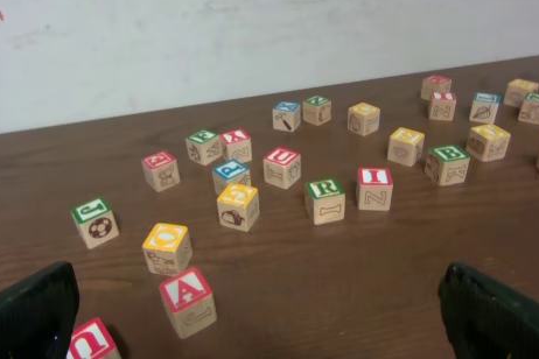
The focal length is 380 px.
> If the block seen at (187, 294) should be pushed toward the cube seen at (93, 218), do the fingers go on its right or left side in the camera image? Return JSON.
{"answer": "right"}
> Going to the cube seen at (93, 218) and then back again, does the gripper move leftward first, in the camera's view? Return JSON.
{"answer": "yes"}
